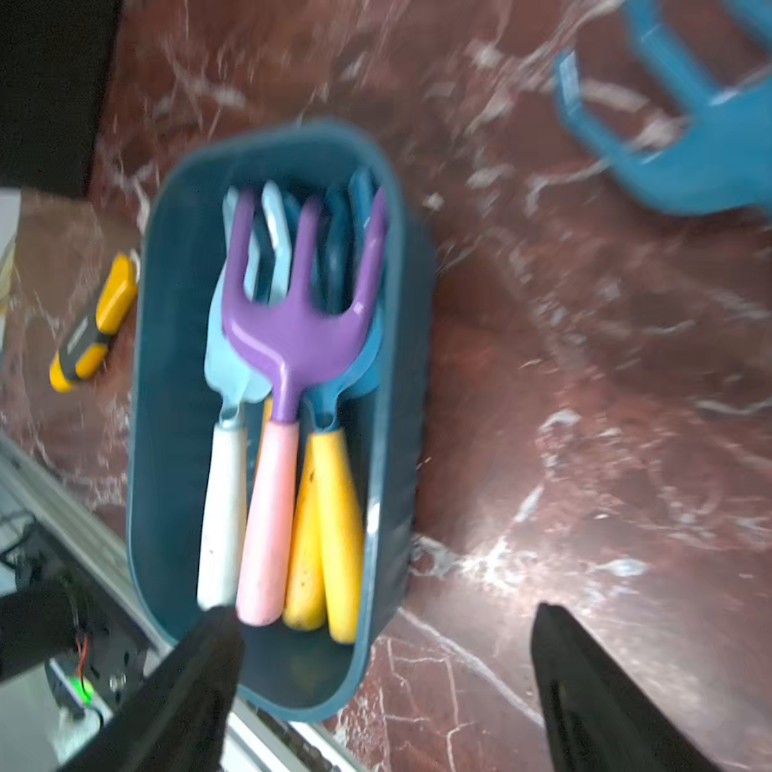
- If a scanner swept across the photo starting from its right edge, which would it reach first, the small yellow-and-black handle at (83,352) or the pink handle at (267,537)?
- the pink handle
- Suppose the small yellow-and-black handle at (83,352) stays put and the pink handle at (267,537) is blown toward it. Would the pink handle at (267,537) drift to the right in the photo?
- no
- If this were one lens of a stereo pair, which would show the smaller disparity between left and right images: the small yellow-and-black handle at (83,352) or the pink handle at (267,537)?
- the small yellow-and-black handle
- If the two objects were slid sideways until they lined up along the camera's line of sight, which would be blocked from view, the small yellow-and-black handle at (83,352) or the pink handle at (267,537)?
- the small yellow-and-black handle
